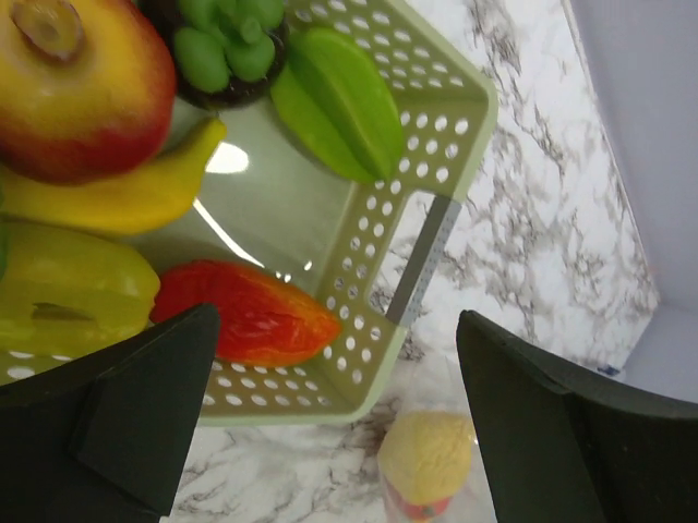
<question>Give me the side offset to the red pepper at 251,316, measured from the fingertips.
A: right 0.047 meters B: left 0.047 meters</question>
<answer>B: left 0.047 meters</answer>
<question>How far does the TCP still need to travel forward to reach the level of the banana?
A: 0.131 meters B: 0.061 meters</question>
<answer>B: 0.061 meters</answer>
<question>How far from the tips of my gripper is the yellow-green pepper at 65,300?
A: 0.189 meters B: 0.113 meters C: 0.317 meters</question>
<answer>B: 0.113 meters</answer>
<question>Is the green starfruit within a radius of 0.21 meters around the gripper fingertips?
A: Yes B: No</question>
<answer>A: Yes</answer>
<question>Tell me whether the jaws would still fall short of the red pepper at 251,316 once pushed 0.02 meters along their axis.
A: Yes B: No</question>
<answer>A: Yes</answer>
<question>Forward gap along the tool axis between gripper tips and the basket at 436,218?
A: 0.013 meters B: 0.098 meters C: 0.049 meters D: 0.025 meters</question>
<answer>B: 0.098 meters</answer>
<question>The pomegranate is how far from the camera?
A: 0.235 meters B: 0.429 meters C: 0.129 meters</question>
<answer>C: 0.129 meters</answer>
